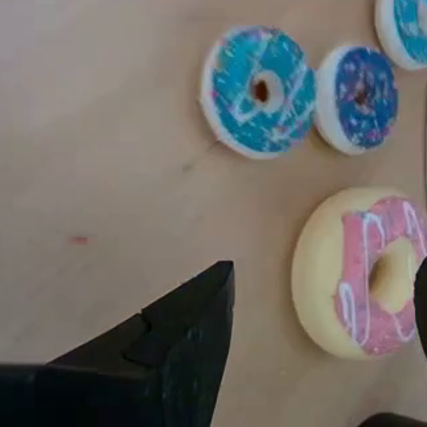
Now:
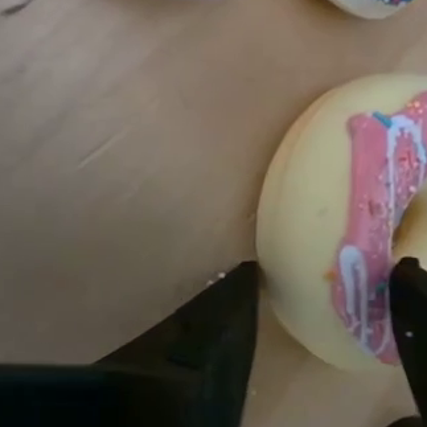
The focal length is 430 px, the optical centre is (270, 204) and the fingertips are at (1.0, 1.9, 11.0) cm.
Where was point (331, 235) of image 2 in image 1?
[333, 275]
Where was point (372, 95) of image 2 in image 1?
[354, 200]
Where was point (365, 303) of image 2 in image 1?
[354, 312]
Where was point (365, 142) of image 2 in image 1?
[351, 226]
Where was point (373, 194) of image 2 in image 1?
[356, 254]
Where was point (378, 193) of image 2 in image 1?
[359, 254]
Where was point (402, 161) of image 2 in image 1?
[371, 236]
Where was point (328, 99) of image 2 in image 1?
[329, 203]
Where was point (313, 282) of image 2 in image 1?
[324, 300]
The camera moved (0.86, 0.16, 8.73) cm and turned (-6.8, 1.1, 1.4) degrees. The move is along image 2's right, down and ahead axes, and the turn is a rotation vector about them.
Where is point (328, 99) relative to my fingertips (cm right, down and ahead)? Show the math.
Same point in image 1: (329, 203)
Lens distortion: small
Corrected for the turn = (329, 203) rotated by (6.8, -1.1, -1.4) degrees = (320, 150)
Shift in y = 150 - 99 = 51 px
Pixels from centre = 150 - 204 = -54 px
Depth = (focal length × move down - pixels from centre × move ahead) / shift = (430 × 0.16 - (-54) × 8.73) / 51 = (68.8 - (-471.42)) / 51 = 540.22 / 51 = 10.6 cm
Right of the camera = (x - centre x) × depth / focal length = (328 - 270) × 10.6 / 430 = 1.4 cm
Down from the camera = (y - centre y) × depth / focal length = (99 - 204) × 10.6 / 430 = -2.6 cm
Offset = (right, down, depth) - fingertips = (1.4, -2.6, 10.6) - (1.0, 1.9, 11.0) = (0.4, -4.5, -0.4) cm
If I closed now, would that point be between the fingertips? no
